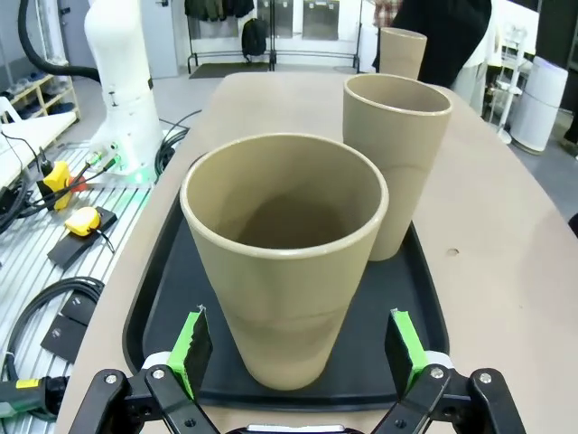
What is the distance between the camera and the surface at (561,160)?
236.4 centimeters
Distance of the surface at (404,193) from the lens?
24.5 centimeters
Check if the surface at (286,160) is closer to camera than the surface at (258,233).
Yep
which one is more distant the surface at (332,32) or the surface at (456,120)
The surface at (332,32)
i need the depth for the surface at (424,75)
134.6 centimeters
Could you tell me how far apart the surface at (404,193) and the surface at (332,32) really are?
391.0 centimeters
